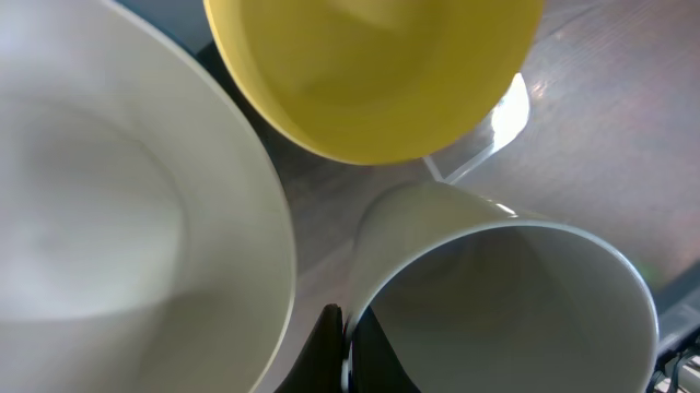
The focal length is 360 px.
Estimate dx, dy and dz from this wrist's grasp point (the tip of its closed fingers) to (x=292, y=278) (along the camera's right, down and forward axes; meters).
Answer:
(-0.022, -0.002, 0.044)

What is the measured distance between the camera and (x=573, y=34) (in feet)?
0.720

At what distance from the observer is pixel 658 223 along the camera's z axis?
31.3 centimetres

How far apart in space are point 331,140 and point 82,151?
0.343 feet

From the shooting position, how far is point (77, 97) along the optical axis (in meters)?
0.137

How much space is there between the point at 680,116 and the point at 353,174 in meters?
0.265

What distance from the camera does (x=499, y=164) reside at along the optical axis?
9.42 inches

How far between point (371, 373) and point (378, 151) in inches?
3.46

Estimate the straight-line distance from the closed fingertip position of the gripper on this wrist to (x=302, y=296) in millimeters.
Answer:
146

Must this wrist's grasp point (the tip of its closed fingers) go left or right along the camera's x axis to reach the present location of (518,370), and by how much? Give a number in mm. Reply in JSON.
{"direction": "right", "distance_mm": 63}

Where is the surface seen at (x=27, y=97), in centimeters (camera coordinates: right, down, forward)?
(-12.2, -3.8, 13.3)

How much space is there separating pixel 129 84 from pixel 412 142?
0.109 meters

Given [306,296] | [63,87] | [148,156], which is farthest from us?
[306,296]

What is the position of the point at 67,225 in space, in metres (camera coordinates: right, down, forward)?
(-0.125, 0.012, 0.154)

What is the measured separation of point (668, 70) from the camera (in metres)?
0.251

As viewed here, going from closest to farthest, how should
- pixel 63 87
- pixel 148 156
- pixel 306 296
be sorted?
pixel 63 87, pixel 148 156, pixel 306 296

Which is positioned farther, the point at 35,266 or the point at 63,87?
the point at 35,266

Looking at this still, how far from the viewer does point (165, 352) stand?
0.571 feet

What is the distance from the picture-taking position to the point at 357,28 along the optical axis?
16.5cm

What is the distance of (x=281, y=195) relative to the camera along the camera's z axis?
0.422ft

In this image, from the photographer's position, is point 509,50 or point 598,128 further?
point 598,128

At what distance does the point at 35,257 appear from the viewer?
15.4cm

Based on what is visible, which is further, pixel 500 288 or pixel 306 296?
pixel 306 296

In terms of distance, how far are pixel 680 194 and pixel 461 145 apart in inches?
9.25

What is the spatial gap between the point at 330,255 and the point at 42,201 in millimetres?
147

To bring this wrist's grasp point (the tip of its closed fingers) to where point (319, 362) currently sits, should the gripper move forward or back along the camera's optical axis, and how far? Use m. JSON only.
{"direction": "back", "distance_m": 0.032}

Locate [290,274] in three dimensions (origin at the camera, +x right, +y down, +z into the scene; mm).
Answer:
(-24, 30, 140)
